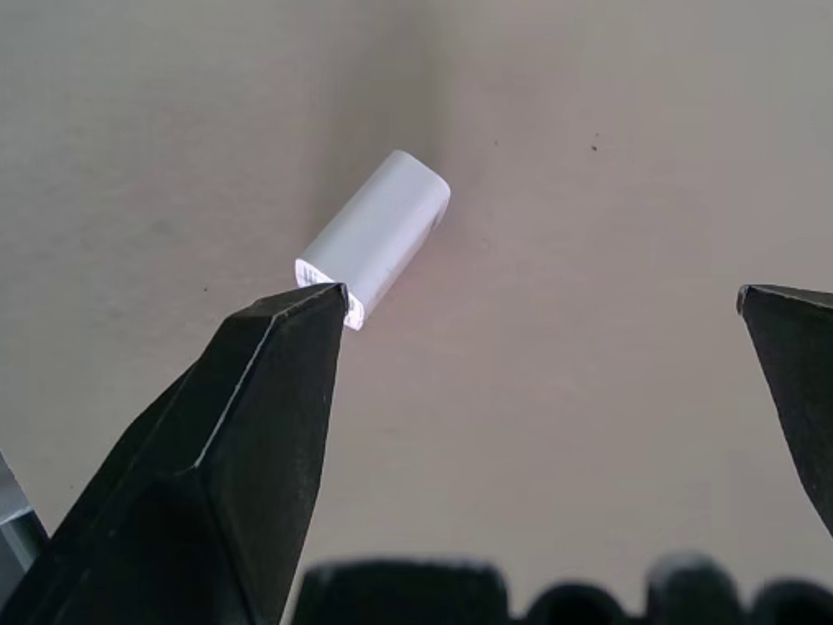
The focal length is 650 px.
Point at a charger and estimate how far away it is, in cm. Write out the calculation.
Location: (377, 239)
Endpoints: (340, 211), (408, 263)
Size in pixels = sqrt((408 - 340)**2 + (263 - 211)**2) = 86 px
Real size ~ 2.6 cm
Depth = focal length * real size / size in pixels = 650 * 2.6 / 86 = 19.7 cm
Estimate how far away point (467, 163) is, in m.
0.231
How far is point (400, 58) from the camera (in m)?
0.239
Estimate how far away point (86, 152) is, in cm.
19.5
